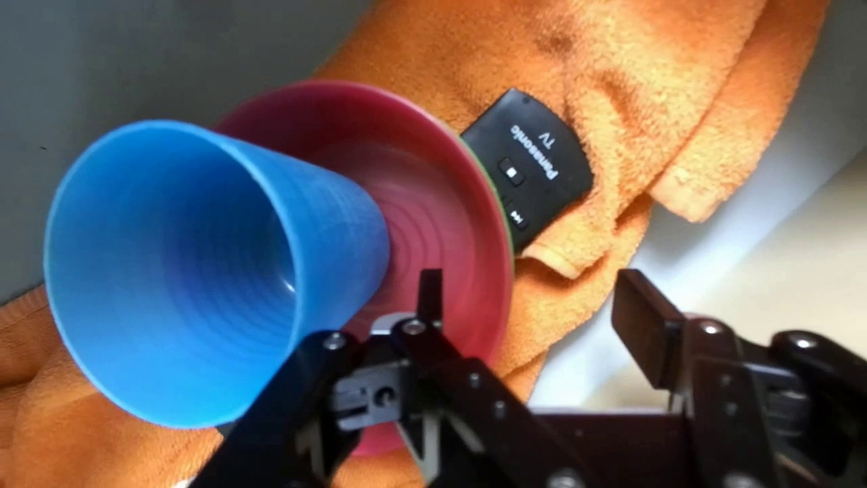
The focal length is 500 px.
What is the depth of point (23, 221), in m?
0.277
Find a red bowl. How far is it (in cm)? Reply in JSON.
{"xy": [454, 204], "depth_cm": 19.3}
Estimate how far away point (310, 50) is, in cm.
22.8
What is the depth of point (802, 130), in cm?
21.1
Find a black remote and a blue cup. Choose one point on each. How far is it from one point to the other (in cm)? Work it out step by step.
Black remote: pixel (532, 156), depth ≈ 19.0 cm
Blue cup: pixel (170, 271), depth ≈ 15.6 cm
Difference in the image plane ≈ 12.7 cm
Depth difference = 19.0 − 15.6 = 3.4 cm
Distance = √(difference in the image plane² + depth difference²) = √(12.7² + 3.4²) = 13.1 cm
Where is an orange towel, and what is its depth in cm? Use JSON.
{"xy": [596, 89], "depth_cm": 18.1}
